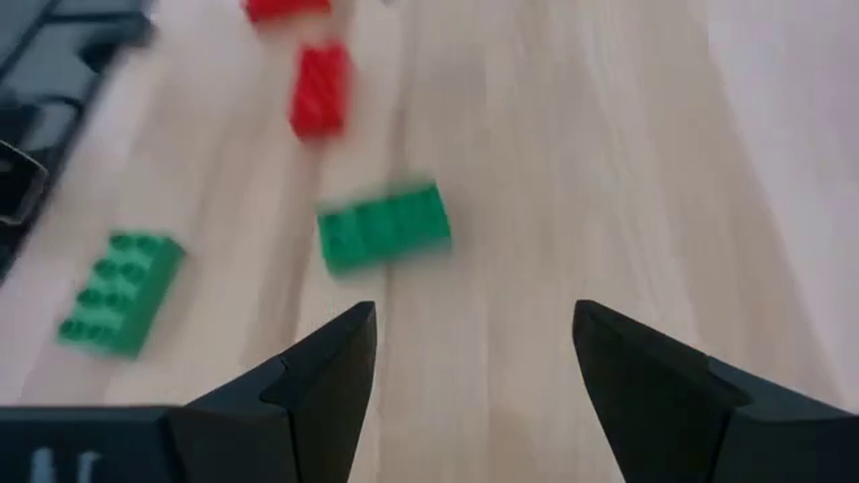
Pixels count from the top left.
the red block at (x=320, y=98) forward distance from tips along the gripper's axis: 0.177 metres.
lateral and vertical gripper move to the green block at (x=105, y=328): 0.166 metres to the left, 0.054 metres down.
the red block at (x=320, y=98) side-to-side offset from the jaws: 0.076 metres to the left.
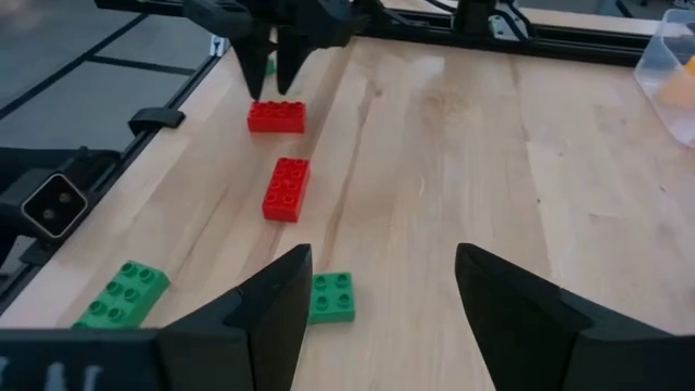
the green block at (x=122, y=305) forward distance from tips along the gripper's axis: 0.110 metres.
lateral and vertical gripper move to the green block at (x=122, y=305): 0.172 metres to the left, 0.104 metres down.
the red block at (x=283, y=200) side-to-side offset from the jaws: 0.067 metres to the left.
